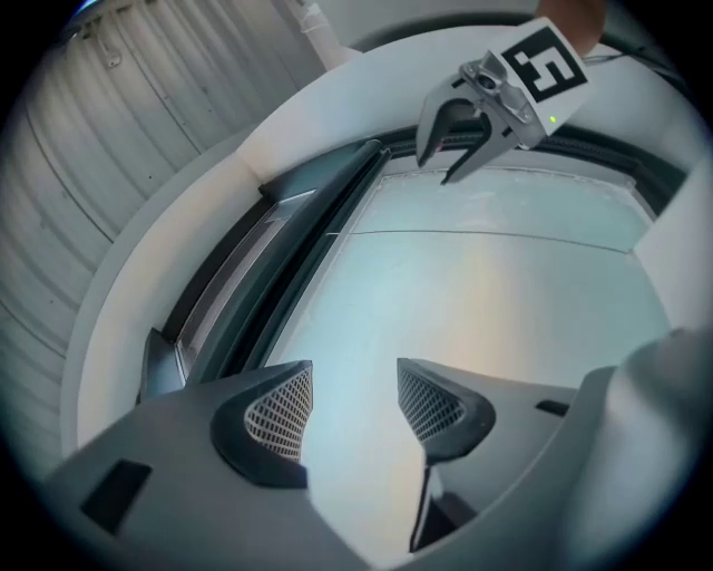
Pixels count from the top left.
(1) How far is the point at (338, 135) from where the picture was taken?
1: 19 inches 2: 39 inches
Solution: 1
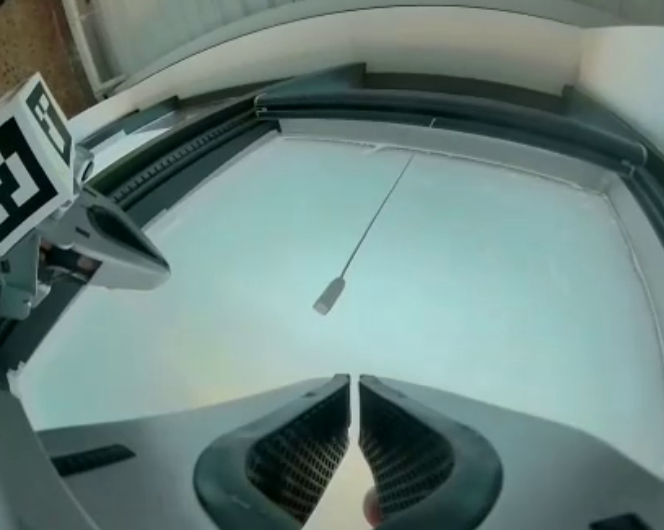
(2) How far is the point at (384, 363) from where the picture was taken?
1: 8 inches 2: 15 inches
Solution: 1
